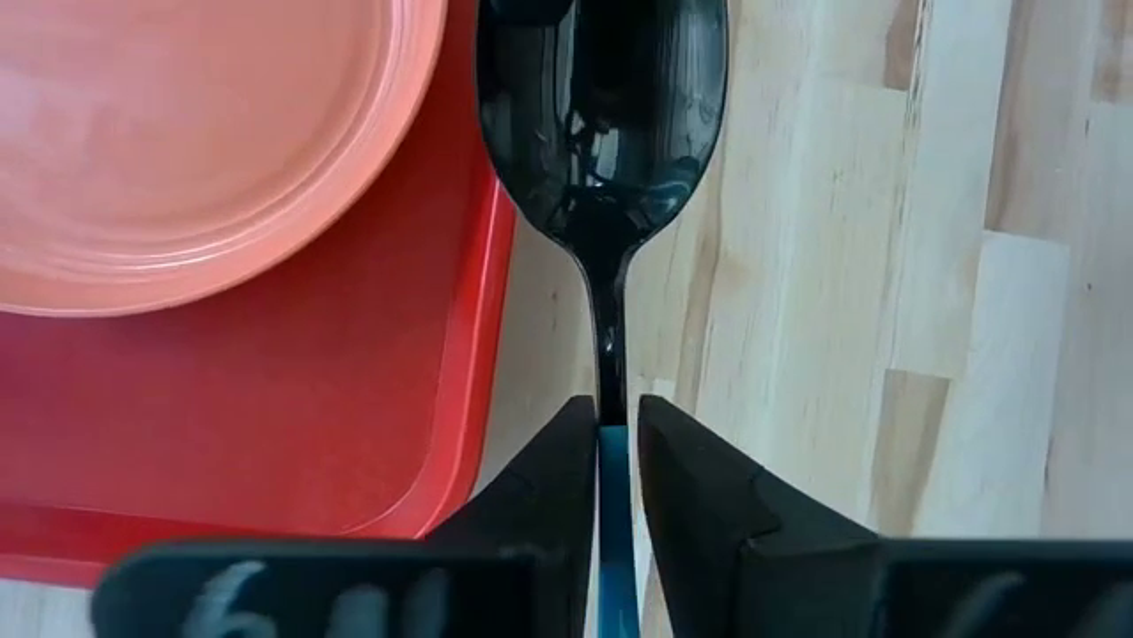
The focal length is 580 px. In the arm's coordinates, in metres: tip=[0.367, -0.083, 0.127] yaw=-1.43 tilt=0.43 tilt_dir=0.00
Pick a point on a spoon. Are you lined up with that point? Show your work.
Spoon: pixel (602, 107)
Going straight down, the gripper lands at: (576, 393)
Offset right in the image ≈ -0.006 m, after correcting for the viewing angle (in raw pixels, the point is right of the landing spot)
Offset up in the image ≈ 0.051 m
Image right, in the arm's axes = (cos(yaw), sin(yaw)) = (cos(-1.43), sin(-1.43)) = (0.140, -0.990)
Image up, in the arm's axes = (-sin(yaw), cos(yaw)) = (0.990, 0.140)
Move = offset right × image right + offset up × image up = -0.006 × (0.140, -0.990) + 0.051 × (0.990, 0.140) = (0.050, 0.013) m
Goal = tip + move = (0.367, -0.083) + (0.050, 0.013) = (0.417, -0.070) m
Length of the move = √(0.050² + 0.013²) = 0.052 m
Lined up (within 0.02 m)? 0.052 ≥ 0.02, so no
